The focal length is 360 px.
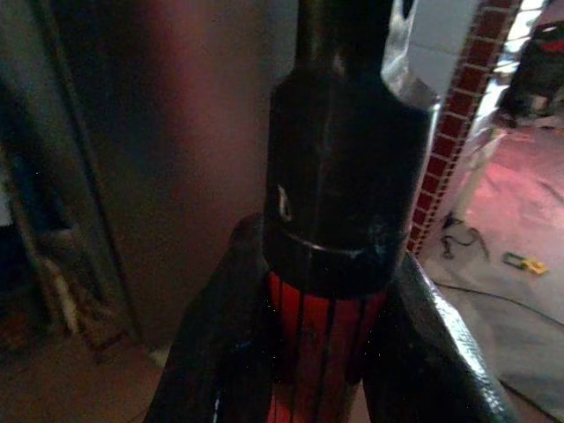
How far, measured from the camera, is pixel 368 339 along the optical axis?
6.7 cm

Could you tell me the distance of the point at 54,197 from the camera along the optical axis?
2.720ft

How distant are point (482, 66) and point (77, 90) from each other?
0.71 m

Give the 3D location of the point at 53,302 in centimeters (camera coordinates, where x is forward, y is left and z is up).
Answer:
(85.9, 55.3, -21.9)

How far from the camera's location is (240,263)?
67mm

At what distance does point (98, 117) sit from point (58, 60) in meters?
0.09

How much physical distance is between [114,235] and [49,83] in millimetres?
262

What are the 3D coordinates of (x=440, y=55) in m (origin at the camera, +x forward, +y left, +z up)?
(0.727, -0.316, 0.315)

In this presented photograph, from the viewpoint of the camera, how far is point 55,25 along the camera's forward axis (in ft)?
1.45

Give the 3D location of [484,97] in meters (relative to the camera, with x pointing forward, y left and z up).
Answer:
(0.727, -0.406, 0.231)

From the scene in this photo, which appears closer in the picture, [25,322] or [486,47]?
[486,47]

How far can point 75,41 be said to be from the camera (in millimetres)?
465

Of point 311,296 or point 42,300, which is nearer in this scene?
point 311,296

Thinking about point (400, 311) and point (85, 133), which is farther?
point (85, 133)

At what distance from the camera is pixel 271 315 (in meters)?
0.07

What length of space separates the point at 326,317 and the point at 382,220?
0.02 m

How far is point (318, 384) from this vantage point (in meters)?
0.07

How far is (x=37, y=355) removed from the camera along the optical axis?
90.3 centimetres

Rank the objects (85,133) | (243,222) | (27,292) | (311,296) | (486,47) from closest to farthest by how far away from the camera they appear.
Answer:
(311,296) < (243,222) < (85,133) < (486,47) < (27,292)

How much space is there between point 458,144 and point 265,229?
0.83 metres

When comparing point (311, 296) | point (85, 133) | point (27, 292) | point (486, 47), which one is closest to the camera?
point (311, 296)

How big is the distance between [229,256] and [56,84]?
0.55 meters

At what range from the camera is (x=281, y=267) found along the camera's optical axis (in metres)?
0.06
